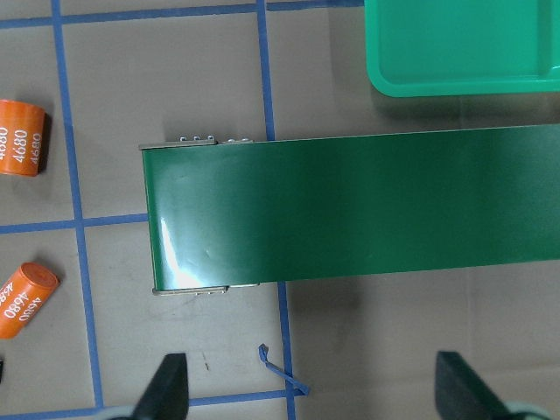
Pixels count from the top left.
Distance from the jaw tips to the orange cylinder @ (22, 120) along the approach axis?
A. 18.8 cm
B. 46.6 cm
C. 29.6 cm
C. 29.6 cm
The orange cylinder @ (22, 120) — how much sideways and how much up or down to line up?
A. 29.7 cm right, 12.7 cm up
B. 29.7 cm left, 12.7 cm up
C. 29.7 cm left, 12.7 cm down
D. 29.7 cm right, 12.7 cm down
B. 29.7 cm left, 12.7 cm up
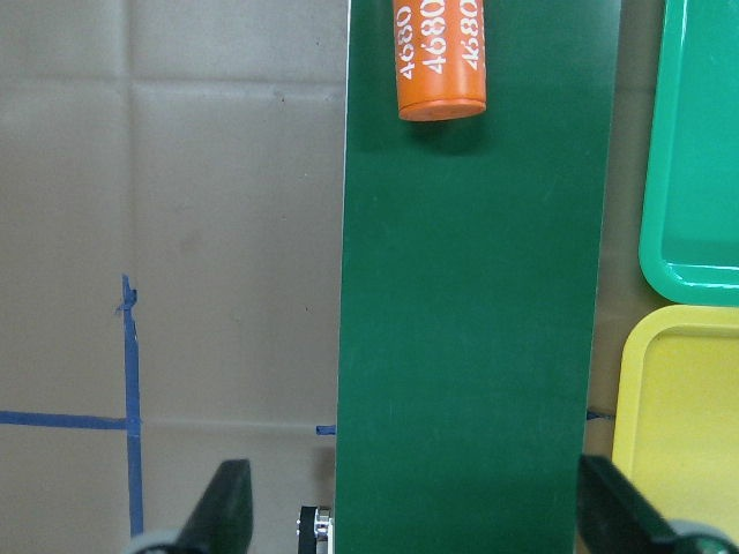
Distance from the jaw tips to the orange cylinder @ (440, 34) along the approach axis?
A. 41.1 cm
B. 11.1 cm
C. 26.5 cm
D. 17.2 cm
B. 11.1 cm
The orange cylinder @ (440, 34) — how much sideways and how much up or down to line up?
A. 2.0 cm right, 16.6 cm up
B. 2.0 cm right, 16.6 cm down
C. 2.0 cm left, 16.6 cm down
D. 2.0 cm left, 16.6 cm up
A. 2.0 cm right, 16.6 cm up
